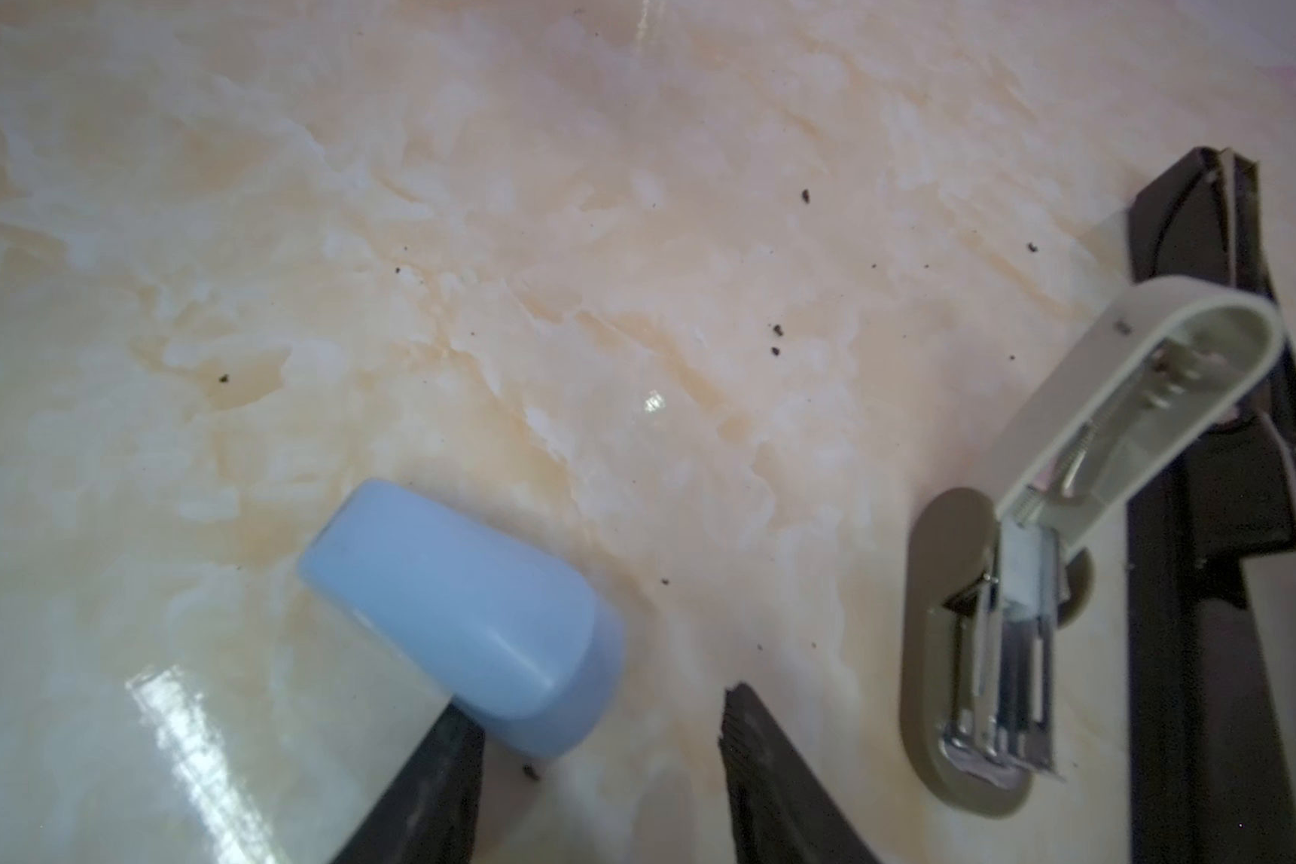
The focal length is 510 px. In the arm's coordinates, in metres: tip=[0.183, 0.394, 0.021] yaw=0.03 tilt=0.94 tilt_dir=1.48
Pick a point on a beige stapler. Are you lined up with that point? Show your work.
Beige stapler: at (1186, 342)
Where the gripper would land, going straight down: (584, 713)
Offset right in the image ≈ 0.105 m
Offset up in the image ≈ 0.058 m
Image right, in the arm's axes = (cos(yaw), sin(yaw)) = (cos(0.03), sin(0.03)) = (1.000, 0.030)
Image up, in the arm's axes = (-sin(yaw), cos(yaw)) = (-0.030, 1.000)
Move = offset right × image right + offset up × image up = 0.105 × (1.000, 0.030) + 0.058 × (-0.030, 1.000) = (0.103, 0.061) m
Goal = tip + move = (0.183, 0.394) + (0.103, 0.061) = (0.286, 0.455) m
Distance to move = √(0.103² + 0.061²) = 0.120 m
Lined up (within 0.02 m)? 0.120 ≥ 0.02, so no
